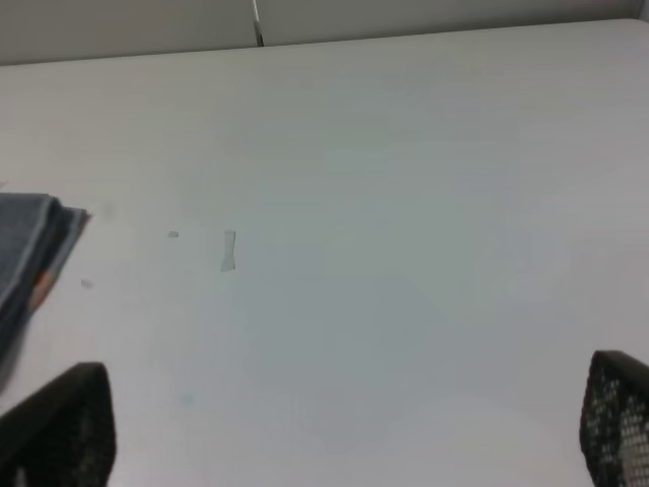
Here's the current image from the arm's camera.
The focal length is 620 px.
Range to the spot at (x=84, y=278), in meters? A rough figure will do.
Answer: 0.47m.
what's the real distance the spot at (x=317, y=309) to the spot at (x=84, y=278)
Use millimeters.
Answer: 180mm.
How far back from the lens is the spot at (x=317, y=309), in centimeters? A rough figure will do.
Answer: 44cm.
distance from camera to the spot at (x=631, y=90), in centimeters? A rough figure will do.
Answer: 58cm.
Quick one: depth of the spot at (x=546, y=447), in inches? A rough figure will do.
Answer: 14in.
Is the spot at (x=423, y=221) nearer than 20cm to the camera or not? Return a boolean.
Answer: False
